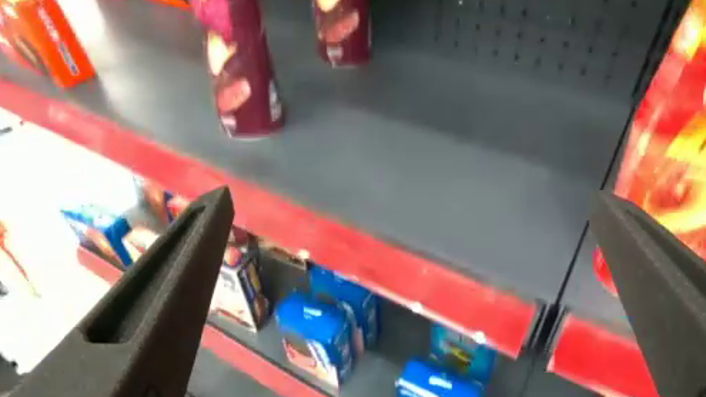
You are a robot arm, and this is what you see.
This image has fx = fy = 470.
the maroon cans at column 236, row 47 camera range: 401 mm.
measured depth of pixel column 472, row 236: 352 mm.
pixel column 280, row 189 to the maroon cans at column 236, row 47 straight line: 123 mm.
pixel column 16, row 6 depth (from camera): 504 mm.
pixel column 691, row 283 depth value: 87 mm.
